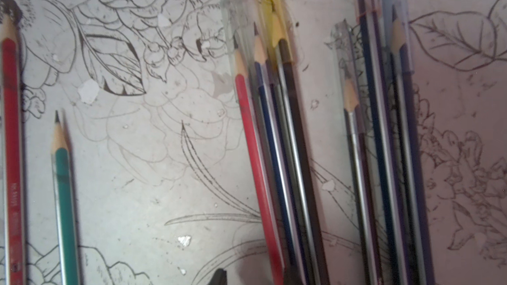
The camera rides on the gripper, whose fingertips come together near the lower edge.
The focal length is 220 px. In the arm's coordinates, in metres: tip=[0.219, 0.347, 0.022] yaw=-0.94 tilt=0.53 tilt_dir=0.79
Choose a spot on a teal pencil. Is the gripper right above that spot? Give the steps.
Teal pencil: pixel (61, 162)
Where the gripper would land: (257, 268)
Error right in the picture ≈ -0.098 m
Error up in the picture ≈ 0.047 m
Picture right, in the arm's axes = (cos(yaw), sin(yaw)) = (cos(-0.94), sin(-0.94)) = (0.590, -0.808)
Picture up, in the arm's axes = (-sin(yaw), cos(yaw)) = (0.808, 0.590)
Move = error right × picture right + error up × picture up = -0.098 × (0.590, -0.808) + 0.047 × (0.808, 0.590) = (-0.020, 0.107) m
New position = tip + move = (0.219, 0.347) + (-0.020, 0.107) = (0.199, 0.454) m
Distance to move = √((-0.020)² + 0.107²) = 0.109 m
Lined up (within 0.02 m)? 0.109 ≥ 0.02, so no
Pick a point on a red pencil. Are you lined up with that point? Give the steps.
Red pencil: pixel (10, 70)
Where the gripper would land: (257, 268)
Error right in the picture ≈ -0.129 m
Error up in the picture ≈ 0.092 m
Picture right, in the arm's axes = (cos(yaw), sin(yaw)) = (cos(-0.94), sin(-0.94)) = (0.590, -0.808)
Picture up, in the arm's axes = (-sin(yaw), cos(yaw)) = (0.808, 0.590)
Move = error right × picture right + error up × picture up = -0.129 × (0.590, -0.808) + 0.092 × (0.808, 0.590) = (-0.002, 0.159) m
New position = tip + move = (0.219, 0.347) + (-0.002, 0.159) = (0.217, 0.506) m
Distance to move = √((-0.002)² + 0.159²) = 0.159 m
Lined up (within 0.02 m)? 0.159 ≥ 0.02, so no
